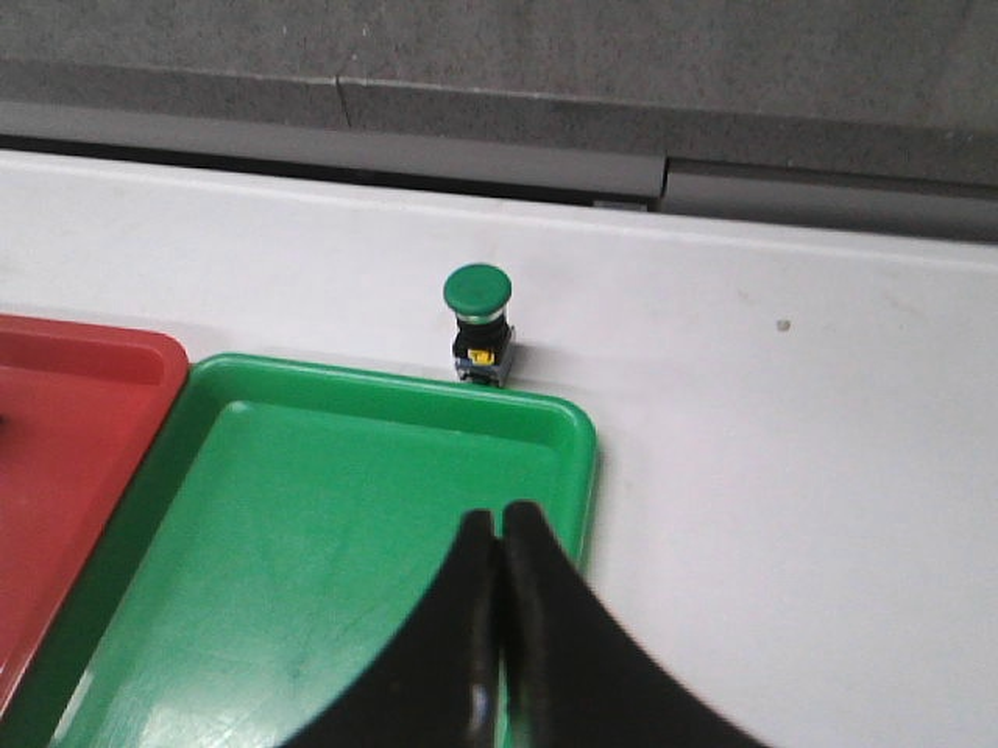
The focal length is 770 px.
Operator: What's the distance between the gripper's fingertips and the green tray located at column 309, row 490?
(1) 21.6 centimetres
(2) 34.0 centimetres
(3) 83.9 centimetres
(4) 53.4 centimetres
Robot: 2
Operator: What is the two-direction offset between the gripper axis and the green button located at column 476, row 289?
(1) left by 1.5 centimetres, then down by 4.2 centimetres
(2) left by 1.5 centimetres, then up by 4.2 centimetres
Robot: 1
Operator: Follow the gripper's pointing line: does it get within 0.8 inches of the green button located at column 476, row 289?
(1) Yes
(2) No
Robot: 2
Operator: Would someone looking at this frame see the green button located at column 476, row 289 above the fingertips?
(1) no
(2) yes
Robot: 2
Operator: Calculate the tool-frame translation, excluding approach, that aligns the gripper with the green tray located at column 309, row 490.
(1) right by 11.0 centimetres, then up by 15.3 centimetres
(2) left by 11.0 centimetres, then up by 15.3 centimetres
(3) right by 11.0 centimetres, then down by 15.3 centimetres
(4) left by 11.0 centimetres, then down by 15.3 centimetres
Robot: 4
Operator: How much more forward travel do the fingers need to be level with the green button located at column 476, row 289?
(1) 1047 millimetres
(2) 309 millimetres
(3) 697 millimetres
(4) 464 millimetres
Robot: 2
